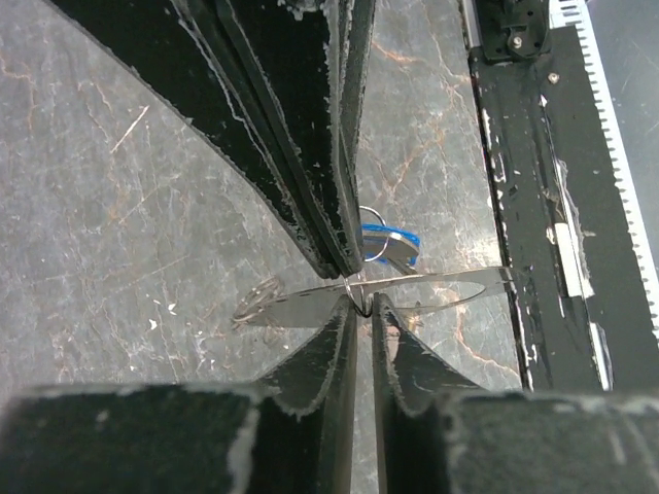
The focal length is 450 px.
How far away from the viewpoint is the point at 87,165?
1.743ft

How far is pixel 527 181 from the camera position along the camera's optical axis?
42.0cm

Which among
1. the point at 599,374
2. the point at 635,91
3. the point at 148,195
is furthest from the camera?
the point at 148,195

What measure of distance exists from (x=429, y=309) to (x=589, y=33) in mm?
339

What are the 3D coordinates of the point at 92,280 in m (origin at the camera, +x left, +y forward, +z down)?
(0.248, 0.491, 0.035)

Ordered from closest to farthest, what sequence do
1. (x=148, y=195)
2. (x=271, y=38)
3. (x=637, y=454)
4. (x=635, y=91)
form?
(x=637, y=454) → (x=271, y=38) → (x=635, y=91) → (x=148, y=195)

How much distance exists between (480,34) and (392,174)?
18.4cm

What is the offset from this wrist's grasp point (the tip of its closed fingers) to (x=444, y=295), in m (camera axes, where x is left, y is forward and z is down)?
(-0.096, 0.261, 0.027)

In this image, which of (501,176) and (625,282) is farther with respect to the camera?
(501,176)

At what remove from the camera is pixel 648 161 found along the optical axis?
0.398m

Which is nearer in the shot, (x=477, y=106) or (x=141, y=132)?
(x=477, y=106)

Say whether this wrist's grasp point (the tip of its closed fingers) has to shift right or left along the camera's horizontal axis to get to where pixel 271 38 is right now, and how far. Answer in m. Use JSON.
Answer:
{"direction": "left", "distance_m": 0.021}

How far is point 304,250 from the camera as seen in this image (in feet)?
0.371

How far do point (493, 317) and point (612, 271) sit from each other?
4.54 inches

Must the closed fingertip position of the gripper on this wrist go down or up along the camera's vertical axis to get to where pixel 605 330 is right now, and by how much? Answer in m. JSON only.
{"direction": "down", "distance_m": 0.055}

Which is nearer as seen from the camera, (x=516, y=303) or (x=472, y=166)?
(x=516, y=303)

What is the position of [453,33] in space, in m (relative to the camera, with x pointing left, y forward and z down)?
(-0.138, 0.479, -0.236)

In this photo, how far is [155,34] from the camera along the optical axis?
6.9 cm

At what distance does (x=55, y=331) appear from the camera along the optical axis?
1.590ft

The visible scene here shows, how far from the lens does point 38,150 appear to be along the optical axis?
0.551m

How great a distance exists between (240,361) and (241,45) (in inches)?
15.60

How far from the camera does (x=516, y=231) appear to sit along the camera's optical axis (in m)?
0.410

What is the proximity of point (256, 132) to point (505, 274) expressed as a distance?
368mm

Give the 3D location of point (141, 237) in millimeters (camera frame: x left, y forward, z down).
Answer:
(198, 492, -11)

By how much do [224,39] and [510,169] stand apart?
16.10 inches

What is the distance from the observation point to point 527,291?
0.394 m

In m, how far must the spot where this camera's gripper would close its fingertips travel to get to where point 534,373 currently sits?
0.297
